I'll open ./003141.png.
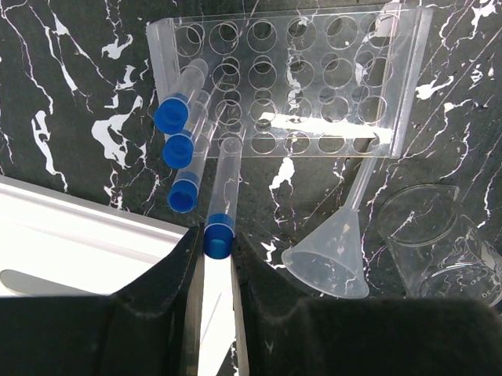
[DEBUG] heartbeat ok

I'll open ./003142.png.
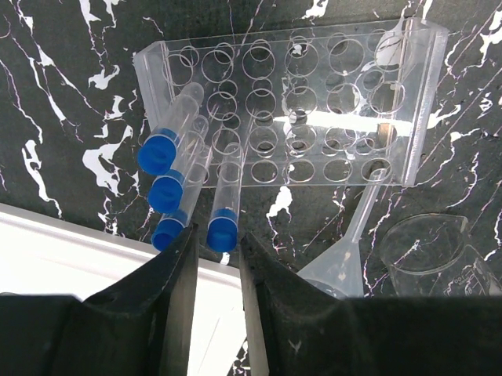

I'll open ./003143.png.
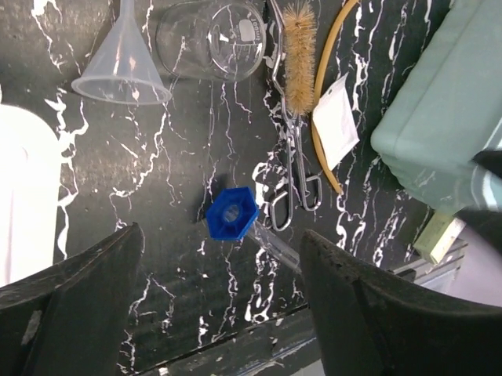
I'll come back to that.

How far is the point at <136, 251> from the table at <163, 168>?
Roughly 15.5 cm.
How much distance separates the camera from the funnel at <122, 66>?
Roughly 21.8 cm.
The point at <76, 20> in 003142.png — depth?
Roughly 17.6 cm.
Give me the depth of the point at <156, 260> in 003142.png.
Roughly 10.0 cm.
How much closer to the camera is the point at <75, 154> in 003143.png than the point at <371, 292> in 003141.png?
6.0 cm.
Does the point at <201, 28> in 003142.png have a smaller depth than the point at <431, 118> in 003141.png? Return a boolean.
True
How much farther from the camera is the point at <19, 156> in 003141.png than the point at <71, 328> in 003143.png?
16.7 cm.
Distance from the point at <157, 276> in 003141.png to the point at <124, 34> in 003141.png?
Roughly 16.7 cm.
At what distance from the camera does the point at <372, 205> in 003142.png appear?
Roughly 21.9 cm.
